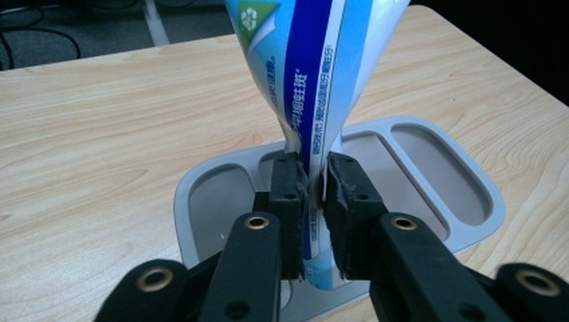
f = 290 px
**Question:** Relative to the camera, is pixel <66, 113> nearer than pixel <265, 224>?
Options: Yes | No
**Answer:** No

**Question:** Relative to the camera, is pixel <169, 181> nearer than pixel <341, 227>?
Options: No | Yes
**Answer:** No

**Question:** Relative to the camera, is pixel <176, 163> nearer than pixel <105, 63>?
Options: No | Yes
**Answer:** Yes

**Question:** What distance is pixel <95, 70> from the camera at?
Options: 18 cm | 11 cm | 31 cm
**Answer:** 31 cm

**Question:** I want to know how far pixel <66, 113> is from pixel <265, 224>.
Options: 64 cm | 30 cm
**Answer:** 30 cm

